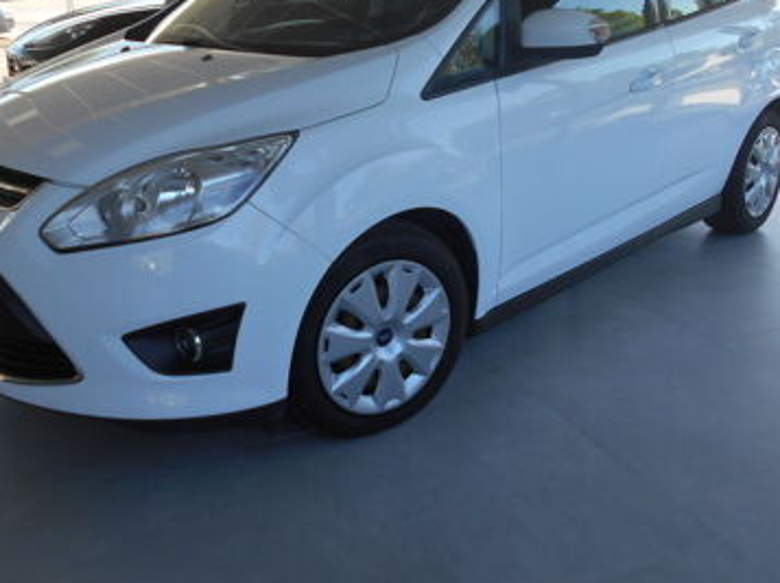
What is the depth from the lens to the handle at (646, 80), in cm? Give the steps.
Opposite edges: (629, 86), (663, 75)
Real span parallel to the image plane ≈ 12.2 cm
Span in the image = √((663 - 629)² + (86 - 75)²) = 36 px
Focal length ≈ 790 px
Distance from the camera = focal length × real span / span in the image = 790 × 12.2 / 36 = 267.7 cm
